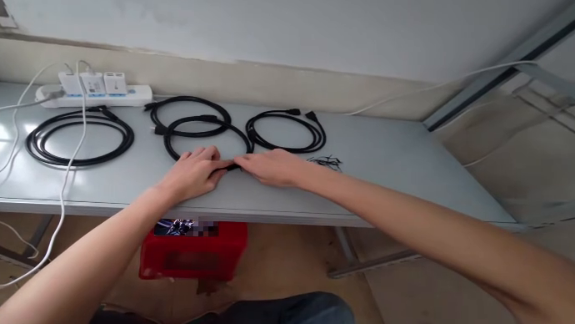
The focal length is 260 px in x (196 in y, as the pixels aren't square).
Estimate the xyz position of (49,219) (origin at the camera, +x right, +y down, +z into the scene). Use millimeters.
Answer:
(-849, 275, 766)

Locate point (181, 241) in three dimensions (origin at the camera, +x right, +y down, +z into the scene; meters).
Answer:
(-0.279, 0.280, 0.648)

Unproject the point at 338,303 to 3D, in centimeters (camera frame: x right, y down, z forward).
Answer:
(10.8, 43.5, 66.1)

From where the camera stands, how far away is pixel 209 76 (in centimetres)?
59.7

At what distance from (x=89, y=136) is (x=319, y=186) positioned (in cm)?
42.9

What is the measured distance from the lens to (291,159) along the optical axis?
1.414 ft

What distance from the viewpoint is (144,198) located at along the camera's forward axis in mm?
320

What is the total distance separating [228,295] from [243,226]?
1.847 ft

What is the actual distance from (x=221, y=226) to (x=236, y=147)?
29.0 cm

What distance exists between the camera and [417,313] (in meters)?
0.953

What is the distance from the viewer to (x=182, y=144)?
1.600ft

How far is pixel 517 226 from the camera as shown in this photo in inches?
24.68

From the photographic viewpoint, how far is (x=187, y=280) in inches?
36.60

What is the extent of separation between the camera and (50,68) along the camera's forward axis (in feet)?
1.334

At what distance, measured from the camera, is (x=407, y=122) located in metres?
0.842

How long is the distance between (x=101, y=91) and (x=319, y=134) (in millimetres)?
497
